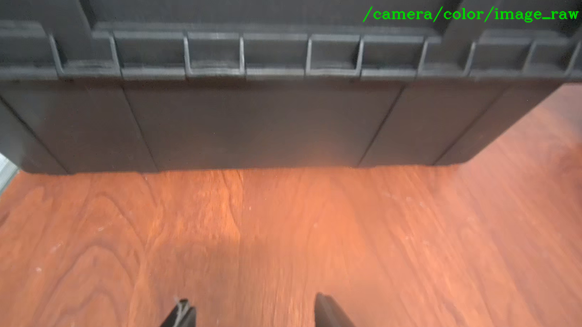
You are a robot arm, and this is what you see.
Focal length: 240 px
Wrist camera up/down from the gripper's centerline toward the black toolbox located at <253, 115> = Up
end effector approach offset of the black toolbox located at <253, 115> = 9 centimetres
